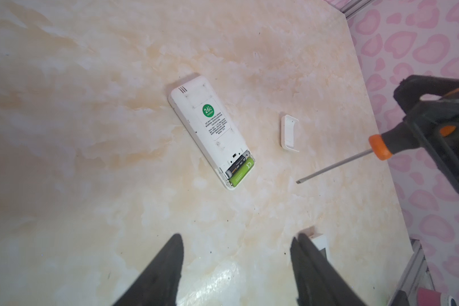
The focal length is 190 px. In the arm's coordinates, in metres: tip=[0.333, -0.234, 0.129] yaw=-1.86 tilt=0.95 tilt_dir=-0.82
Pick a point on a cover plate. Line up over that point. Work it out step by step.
Cover plate: at (289, 134)
Where the gripper would land: (165, 225)
Offset right in the image ≈ 0.189 m
Offset up in the image ≈ 0.122 m
Image right, in the arm's axes = (cos(yaw), sin(yaw)) = (cos(-1.86), sin(-1.86)) = (-0.285, -0.958)
Image up, in the arm's axes = (-sin(yaw), cos(yaw)) = (0.958, -0.285)
Move = offset right × image right + offset up × image up = 0.189 × (-0.285, -0.958) + 0.122 × (0.958, -0.285) = (0.063, -0.216) m
New position = tip + move = (0.333, -0.234) + (0.063, -0.216) = (0.396, -0.450) m
Distance to move = √(0.063² + (-0.216)²) = 0.225 m
Lined up to begin with (within 0.02 m)? 0.225 ≥ 0.02, so no
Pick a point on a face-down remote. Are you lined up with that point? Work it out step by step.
Face-down remote: at (209, 131)
Where the gripper would land: (165, 225)
Offset right in the image ≈ 0.033 m
Offset up in the image ≈ 0.092 m
Image right, in the arm's axes = (cos(yaw), sin(yaw)) = (cos(-1.86), sin(-1.86)) = (-0.285, -0.958)
Image up, in the arm's axes = (-sin(yaw), cos(yaw)) = (0.958, -0.285)
Move = offset right × image right + offset up × image up = 0.033 × (-0.285, -0.958) + 0.092 × (0.958, -0.285) = (0.079, -0.058) m
New position = tip + move = (0.333, -0.234) + (0.079, -0.058) = (0.412, -0.292) m
Distance to move = √(0.079² + (-0.058)²) = 0.098 m
Lined up (within 0.02 m)? 0.098 ≥ 0.02, so no
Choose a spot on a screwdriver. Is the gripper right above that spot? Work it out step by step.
Screwdriver: at (379, 146)
Where the gripper would land: (165, 225)
Offset right in the image ≈ 0.099 m
Offset up in the image ≈ 0.054 m
Image right, in the arm's axes = (cos(yaw), sin(yaw)) = (cos(-1.86), sin(-1.86)) = (-0.285, -0.958)
Image up, in the arm's axes = (-sin(yaw), cos(yaw)) = (0.958, -0.285)
Move = offset right × image right + offset up × image up = 0.099 × (-0.285, -0.958) + 0.054 × (0.958, -0.285) = (0.024, -0.110) m
New position = tip + move = (0.333, -0.234) + (0.024, -0.110) = (0.357, -0.344) m
Distance to move = √(0.024² + (-0.110)²) = 0.113 m
Lined up (within 0.02 m)? 0.113 ≥ 0.02, so no
